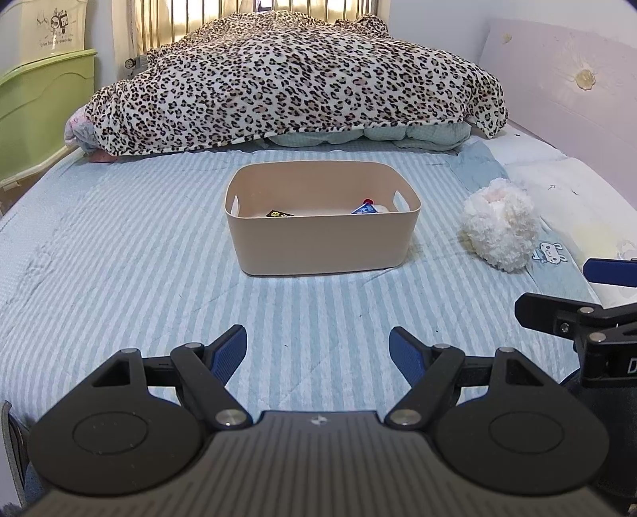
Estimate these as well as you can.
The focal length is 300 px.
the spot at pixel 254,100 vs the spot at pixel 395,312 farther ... the spot at pixel 254,100
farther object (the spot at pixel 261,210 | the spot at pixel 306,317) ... the spot at pixel 261,210
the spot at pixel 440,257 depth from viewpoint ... 51.0 cm
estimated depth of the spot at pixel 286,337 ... 38.0 cm
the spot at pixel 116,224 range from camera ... 54.8 cm
